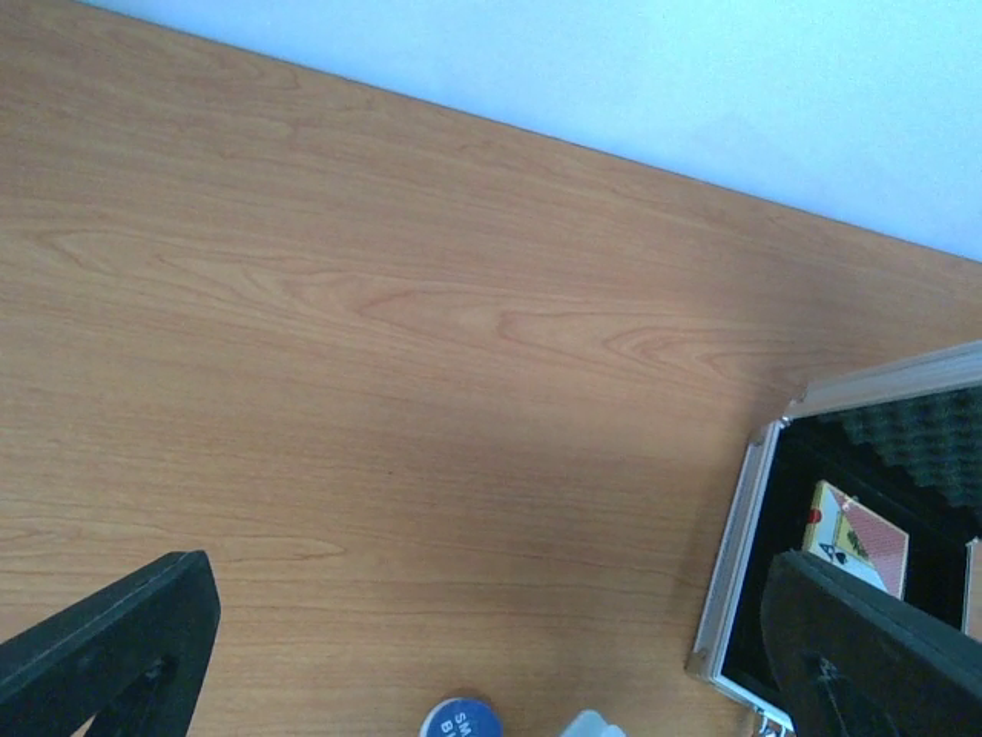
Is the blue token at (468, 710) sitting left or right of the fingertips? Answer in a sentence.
Measured against the claw, the blue token at (468, 710) lies left.

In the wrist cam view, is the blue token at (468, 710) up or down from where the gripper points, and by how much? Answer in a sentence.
Viewed through the wrist-mounted camera, the blue token at (468, 710) is displaced vertically from the gripper's boresight by 10.3 inches down.

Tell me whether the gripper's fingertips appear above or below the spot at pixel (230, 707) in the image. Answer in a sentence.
The gripper's fingertips appear above the spot at pixel (230, 707) in the image.

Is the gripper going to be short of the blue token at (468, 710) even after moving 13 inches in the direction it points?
No

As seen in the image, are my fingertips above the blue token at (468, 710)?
Yes.

